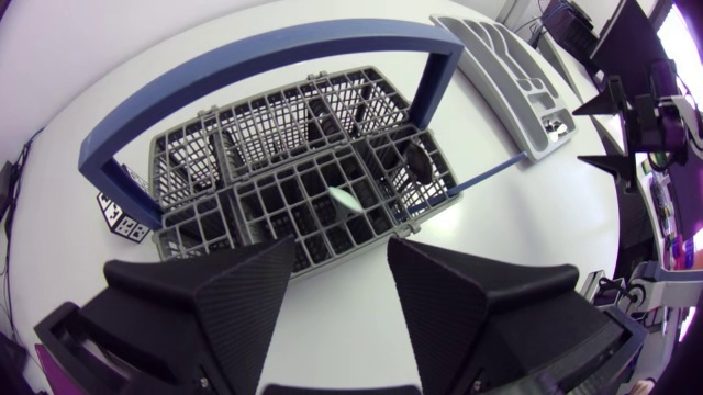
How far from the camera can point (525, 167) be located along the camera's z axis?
346 millimetres

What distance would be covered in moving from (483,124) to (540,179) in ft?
0.492

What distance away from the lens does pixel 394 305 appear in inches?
9.57

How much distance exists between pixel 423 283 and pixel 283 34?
10.0 centimetres

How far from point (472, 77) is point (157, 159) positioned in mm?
500

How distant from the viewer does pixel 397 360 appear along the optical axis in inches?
8.49

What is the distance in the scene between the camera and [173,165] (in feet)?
0.550

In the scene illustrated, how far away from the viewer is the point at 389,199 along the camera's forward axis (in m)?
0.164

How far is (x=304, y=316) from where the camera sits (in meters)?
0.230

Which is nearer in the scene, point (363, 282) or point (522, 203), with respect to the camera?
point (363, 282)

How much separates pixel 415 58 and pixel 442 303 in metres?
0.464

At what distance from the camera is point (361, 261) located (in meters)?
0.261

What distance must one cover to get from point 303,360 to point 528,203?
0.388 metres

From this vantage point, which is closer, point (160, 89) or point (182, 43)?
point (160, 89)

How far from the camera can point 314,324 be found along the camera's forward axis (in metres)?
0.228

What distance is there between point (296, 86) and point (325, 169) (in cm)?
8.2

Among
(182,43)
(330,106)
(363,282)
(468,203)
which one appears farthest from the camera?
(182,43)

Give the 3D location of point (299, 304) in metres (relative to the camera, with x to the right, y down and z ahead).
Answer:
(-0.044, 0.132, 0.235)

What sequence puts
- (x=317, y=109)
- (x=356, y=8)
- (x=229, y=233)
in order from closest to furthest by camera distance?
(x=229, y=233)
(x=317, y=109)
(x=356, y=8)

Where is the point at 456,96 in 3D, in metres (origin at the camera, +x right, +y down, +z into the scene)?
(0.204, -0.147, 0.391)

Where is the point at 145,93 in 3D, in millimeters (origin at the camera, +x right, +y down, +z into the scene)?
(-73, -32, 68)

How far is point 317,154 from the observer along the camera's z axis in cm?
17.2

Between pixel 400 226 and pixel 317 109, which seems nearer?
pixel 400 226
